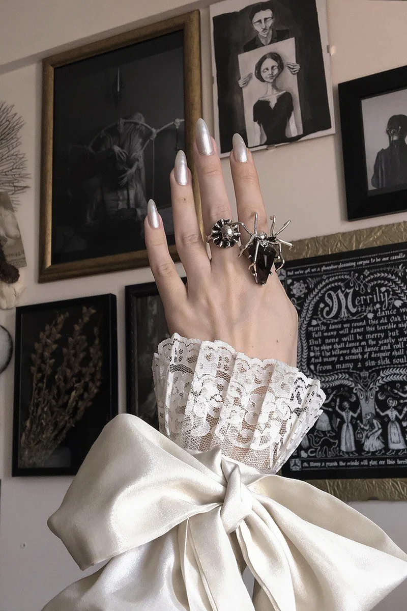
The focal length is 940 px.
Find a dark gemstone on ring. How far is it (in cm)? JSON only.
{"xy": [262, 260], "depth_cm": 95.2}
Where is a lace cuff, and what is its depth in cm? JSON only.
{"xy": [233, 402], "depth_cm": 91.3}
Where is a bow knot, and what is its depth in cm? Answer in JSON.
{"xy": [235, 499], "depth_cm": 83.3}
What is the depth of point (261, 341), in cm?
94.2
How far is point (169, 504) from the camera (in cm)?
83.4
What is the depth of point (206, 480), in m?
0.843
